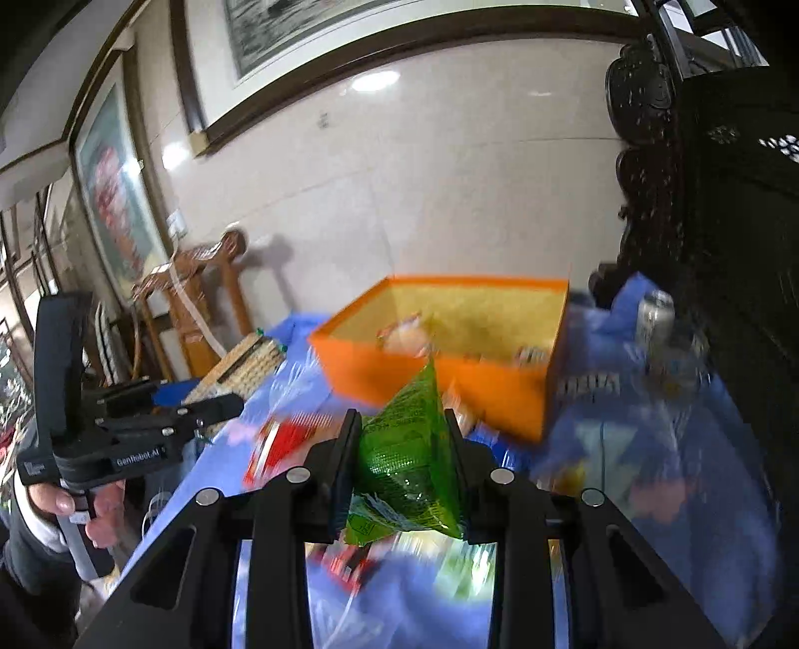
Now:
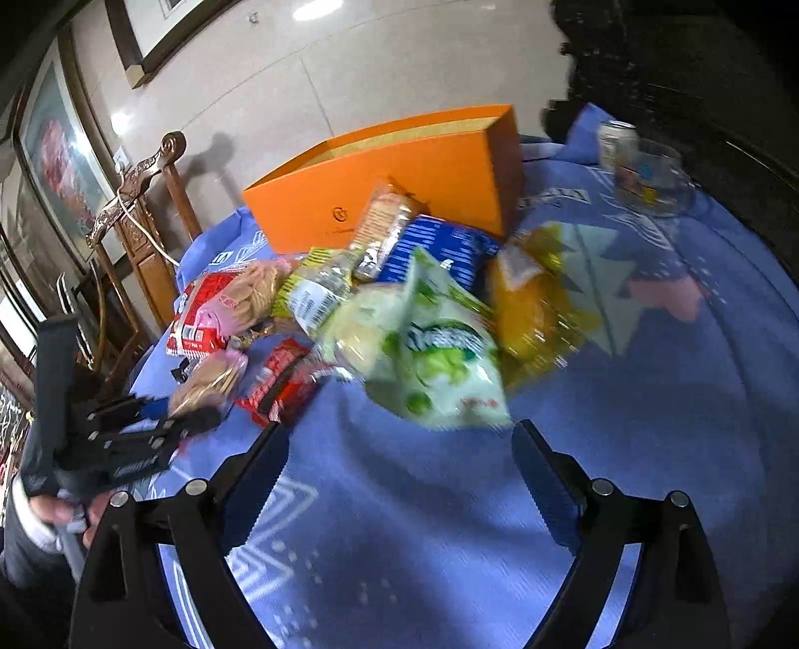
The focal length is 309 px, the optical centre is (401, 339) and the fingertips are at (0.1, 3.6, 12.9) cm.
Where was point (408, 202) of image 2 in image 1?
[469, 413]
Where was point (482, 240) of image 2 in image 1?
[524, 460]
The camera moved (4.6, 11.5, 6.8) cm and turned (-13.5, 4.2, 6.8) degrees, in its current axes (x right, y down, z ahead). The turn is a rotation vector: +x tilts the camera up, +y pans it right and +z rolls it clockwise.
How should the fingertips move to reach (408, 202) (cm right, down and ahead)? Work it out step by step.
Same point in image 1: (469, 413)
Lens distortion: too large to triangulate
Estimated depth ~ 25.1 cm
Right of the camera ~ 0.7 cm
Down from the camera ~ -12.0 cm
Offset = (right, down, depth) - fingertips = (0.7, -12.0, 25.1) - (0.1, 3.6, 12.9) = (0.6, -15.6, 12.2) cm
If I closed now, would that point be between the fingertips? no
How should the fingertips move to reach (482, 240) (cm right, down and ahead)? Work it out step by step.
Same point in image 1: (524, 460)
Lens distortion: too large to triangulate
Estimated depth ~ 22.6 cm
Right of the camera ~ 6.4 cm
Down from the camera ~ -7.8 cm
Offset = (right, down, depth) - fingertips = (6.4, -7.8, 22.6) - (0.1, 3.6, 12.9) = (6.3, -11.4, 9.7) cm
If I closed now, would that point be between the fingertips? no
